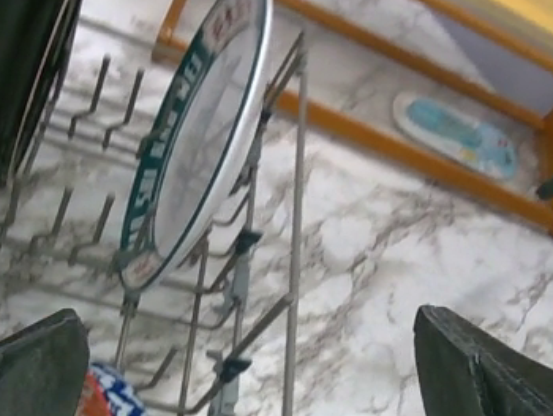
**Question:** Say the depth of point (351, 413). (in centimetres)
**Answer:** 46.4 cm

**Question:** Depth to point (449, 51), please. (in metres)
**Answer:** 0.847 m

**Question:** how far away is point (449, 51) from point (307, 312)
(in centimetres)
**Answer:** 50.0 cm

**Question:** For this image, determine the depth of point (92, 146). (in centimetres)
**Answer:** 50.6 cm

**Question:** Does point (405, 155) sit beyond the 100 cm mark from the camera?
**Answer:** no

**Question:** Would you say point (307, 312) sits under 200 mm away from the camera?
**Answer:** no

